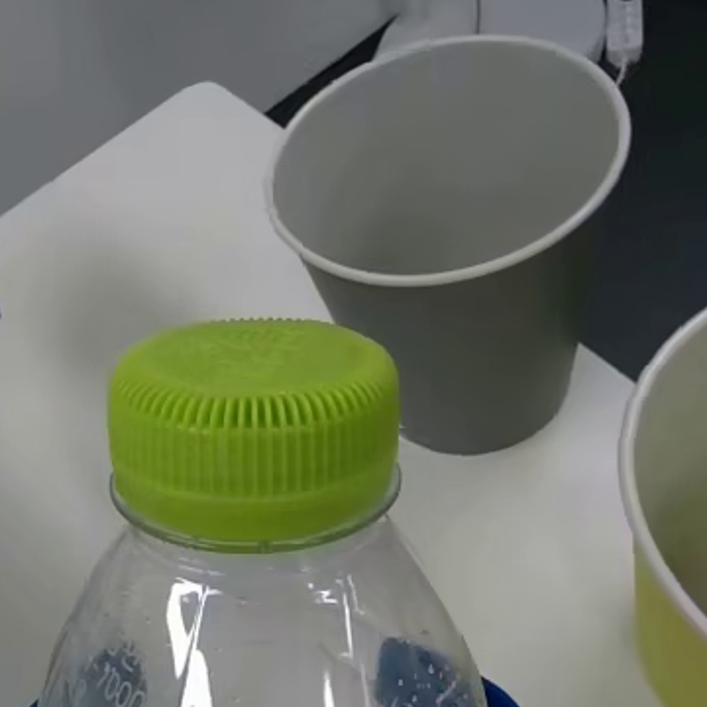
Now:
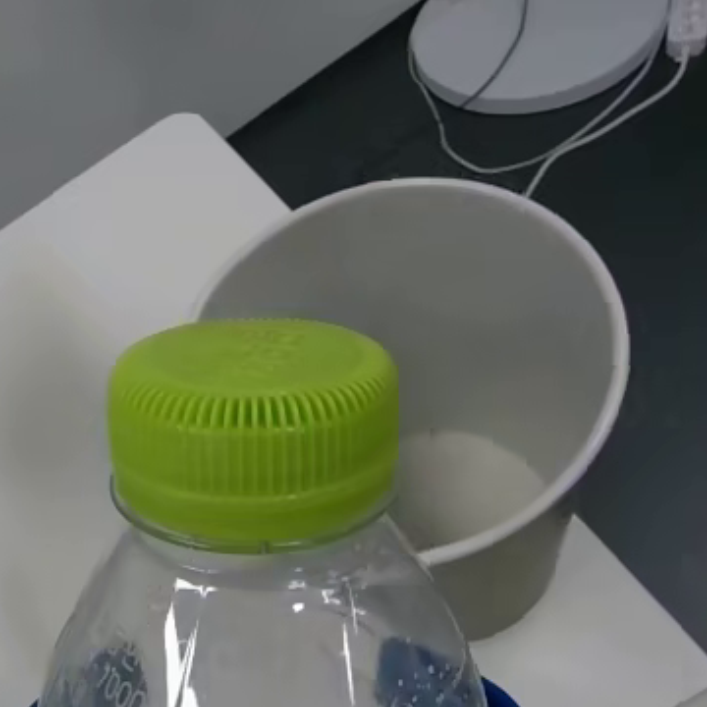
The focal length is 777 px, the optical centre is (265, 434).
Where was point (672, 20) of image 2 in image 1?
[610, 33]
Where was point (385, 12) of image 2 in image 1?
[351, 36]
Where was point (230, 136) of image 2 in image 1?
hidden
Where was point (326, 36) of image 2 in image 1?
[298, 57]
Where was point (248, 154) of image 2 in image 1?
hidden
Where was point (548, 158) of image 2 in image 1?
hidden
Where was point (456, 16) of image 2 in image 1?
[416, 37]
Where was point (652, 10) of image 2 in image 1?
[592, 24]
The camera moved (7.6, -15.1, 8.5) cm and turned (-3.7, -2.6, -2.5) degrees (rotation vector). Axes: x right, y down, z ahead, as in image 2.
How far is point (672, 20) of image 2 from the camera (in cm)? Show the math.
Same point in image 1: (610, 33)
Lens distortion: too large to triangulate
Estimated depth ≈ 166.2 cm
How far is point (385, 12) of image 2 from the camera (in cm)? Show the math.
Same point in image 1: (351, 36)
Lens distortion: small
Without the rotation = (351, 36) rotated by (3.7, 2.6, 2.5) degrees = (410, -27)
Disparity in y = -27 − 12 = -39 px
Pixels from centre = -27 − 434 = -461 px
Depth = (focal length × move down − pixels from centre × move ahead) / disparity = (777 × (-15.1) − (-461) × 8.5) / (-39) = (-11732.7 − (-3918.5)) / (-39) = -7814.2 / (-39) = 200.4 cm
